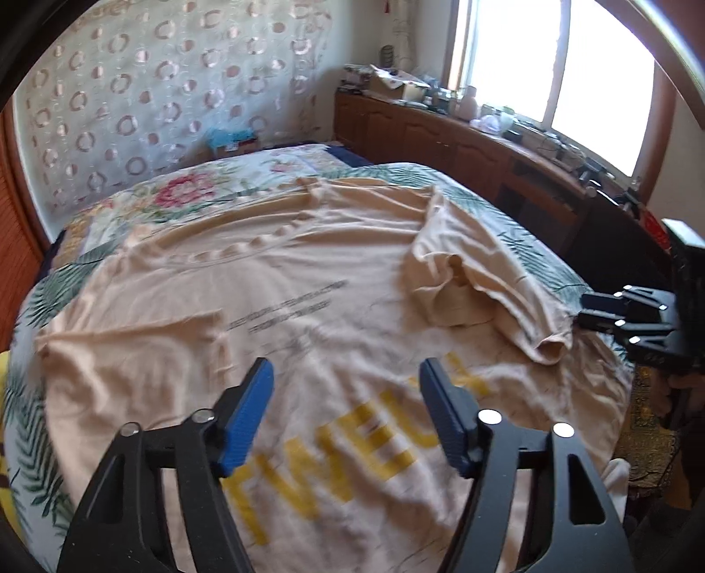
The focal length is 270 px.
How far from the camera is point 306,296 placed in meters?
0.198

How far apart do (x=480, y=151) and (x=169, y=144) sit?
183.3 centimetres

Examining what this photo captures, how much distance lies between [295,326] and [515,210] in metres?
1.407

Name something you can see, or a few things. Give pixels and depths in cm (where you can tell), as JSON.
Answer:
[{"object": "wooden cabinet", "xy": [440, 132], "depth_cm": 119.1}, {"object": "pale peach T-shirt", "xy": [308, 273], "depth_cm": 21.5}, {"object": "bright window", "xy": [551, 57]}]

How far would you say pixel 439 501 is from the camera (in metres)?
0.106

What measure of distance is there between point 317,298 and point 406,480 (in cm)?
13.5

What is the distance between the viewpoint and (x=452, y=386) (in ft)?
0.281

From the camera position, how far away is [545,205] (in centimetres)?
90.4

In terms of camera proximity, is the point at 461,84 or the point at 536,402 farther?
the point at 461,84

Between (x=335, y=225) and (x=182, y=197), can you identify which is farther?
(x=182, y=197)

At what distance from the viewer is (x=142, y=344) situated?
15.2 centimetres

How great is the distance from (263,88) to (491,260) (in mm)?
1926

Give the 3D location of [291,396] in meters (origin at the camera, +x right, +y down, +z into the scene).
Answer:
(-0.030, 0.057, 0.146)

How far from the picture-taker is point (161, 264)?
0.208 meters

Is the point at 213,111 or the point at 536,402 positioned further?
the point at 213,111

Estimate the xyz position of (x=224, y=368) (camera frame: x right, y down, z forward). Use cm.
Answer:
(-7.4, 4.4, 15.2)

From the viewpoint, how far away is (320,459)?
0.123m

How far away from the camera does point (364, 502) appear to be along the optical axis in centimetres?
10.8
